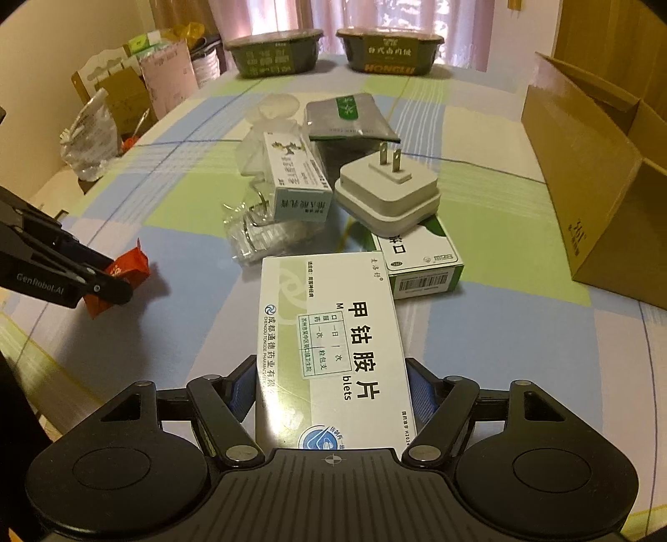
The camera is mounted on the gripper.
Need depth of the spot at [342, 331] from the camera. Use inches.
roughly 5 in
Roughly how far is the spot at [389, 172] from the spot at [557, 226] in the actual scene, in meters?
roughly 0.19 m
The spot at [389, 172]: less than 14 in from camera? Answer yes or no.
yes
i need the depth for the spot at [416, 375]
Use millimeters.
roughly 115 mm
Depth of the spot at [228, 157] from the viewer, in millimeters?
roughly 344 mm
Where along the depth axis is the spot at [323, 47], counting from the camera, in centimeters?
roughly 121 cm
